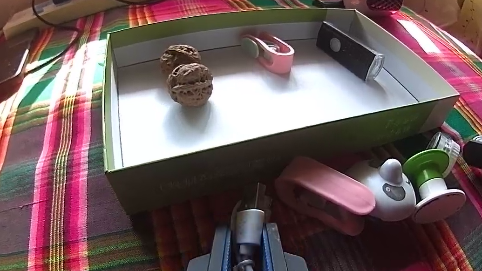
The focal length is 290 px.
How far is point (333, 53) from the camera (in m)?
0.24
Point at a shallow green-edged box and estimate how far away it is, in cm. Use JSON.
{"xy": [209, 148], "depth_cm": 11.9}
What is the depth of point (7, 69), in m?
0.21
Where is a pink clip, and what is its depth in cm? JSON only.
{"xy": [313, 188], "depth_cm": 12.7}
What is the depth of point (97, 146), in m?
0.17
